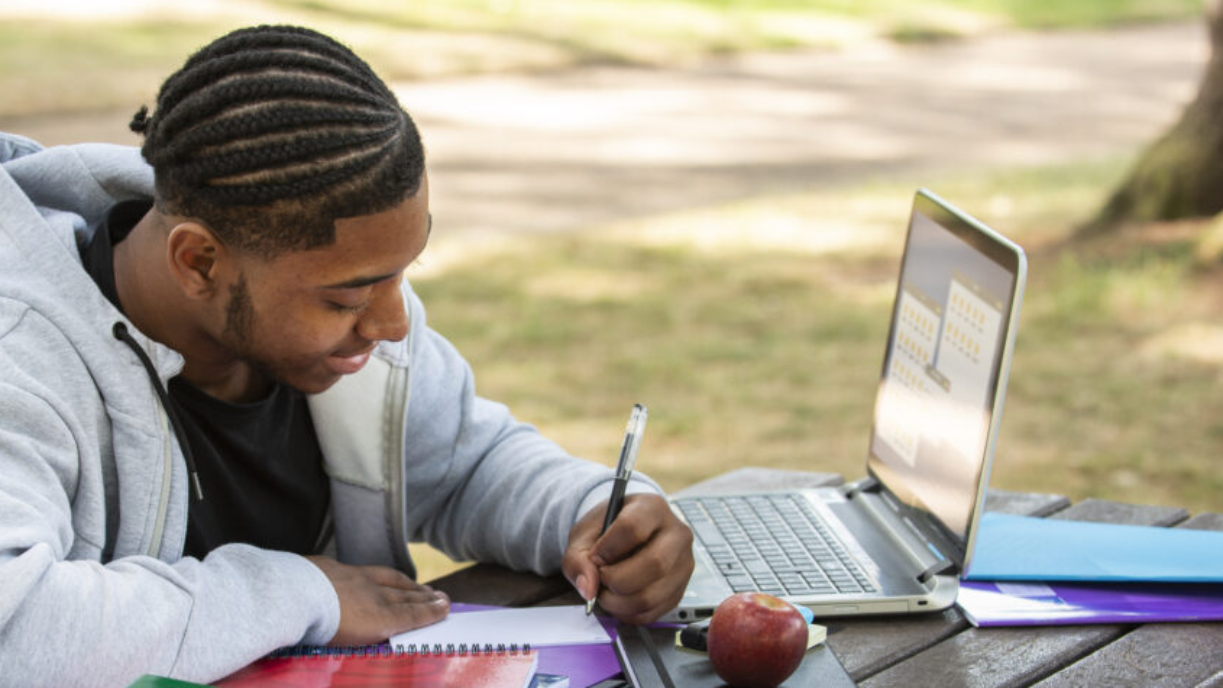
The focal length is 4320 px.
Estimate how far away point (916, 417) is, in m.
2.90
